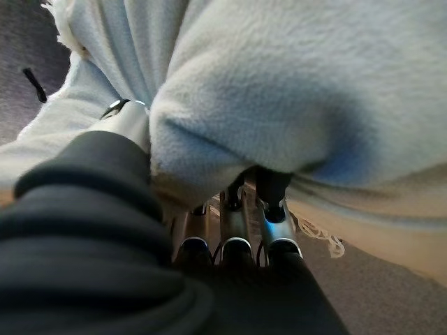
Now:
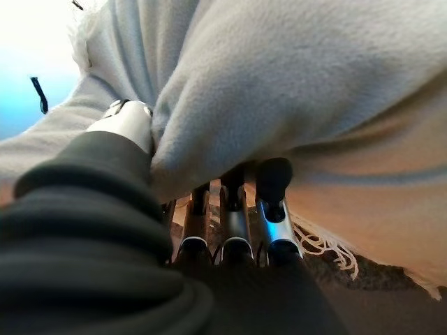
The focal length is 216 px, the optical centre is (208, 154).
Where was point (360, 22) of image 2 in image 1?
out of view
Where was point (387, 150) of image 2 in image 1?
out of view
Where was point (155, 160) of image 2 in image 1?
moved
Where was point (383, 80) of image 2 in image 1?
out of view
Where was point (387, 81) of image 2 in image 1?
out of view
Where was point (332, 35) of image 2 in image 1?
out of view
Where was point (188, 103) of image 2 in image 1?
moved
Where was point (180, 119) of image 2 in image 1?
moved
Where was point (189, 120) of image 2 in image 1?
moved
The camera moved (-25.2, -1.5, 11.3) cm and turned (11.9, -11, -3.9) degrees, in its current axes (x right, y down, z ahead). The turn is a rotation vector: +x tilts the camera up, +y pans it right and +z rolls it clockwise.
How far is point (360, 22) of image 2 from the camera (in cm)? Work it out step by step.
In image 1: out of view, so can't triangulate
Depth by eye: about 6.2 cm
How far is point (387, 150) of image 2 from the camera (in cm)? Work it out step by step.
In image 1: out of view, so can't triangulate
Depth by eye: about 8.4 cm
